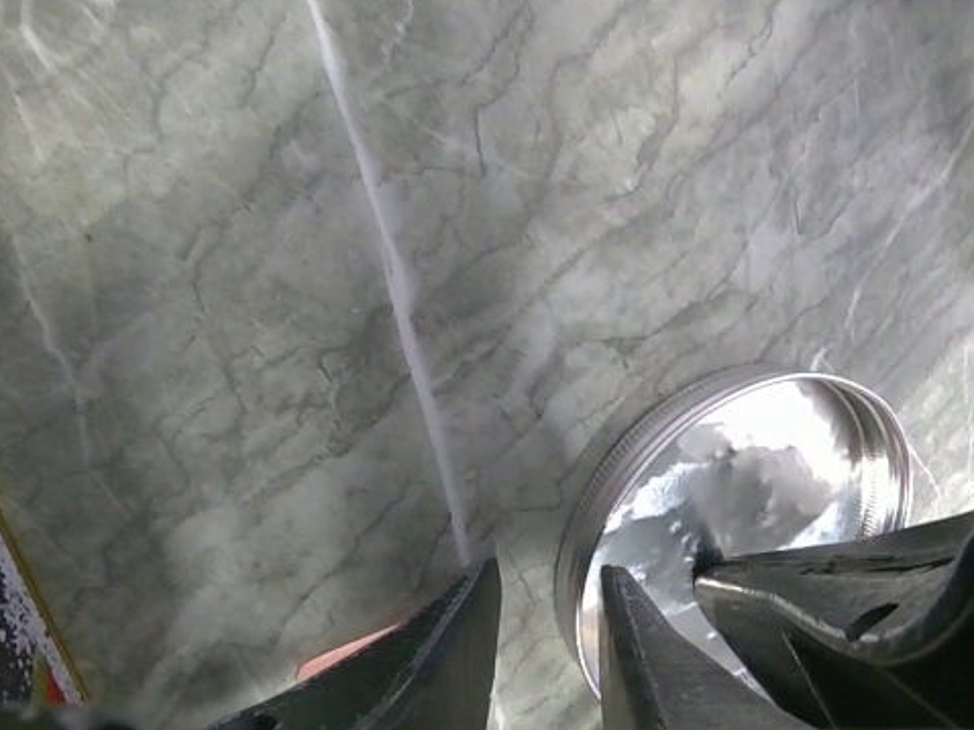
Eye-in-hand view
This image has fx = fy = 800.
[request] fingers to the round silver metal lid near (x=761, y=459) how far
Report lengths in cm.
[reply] 5.6 centimetres.
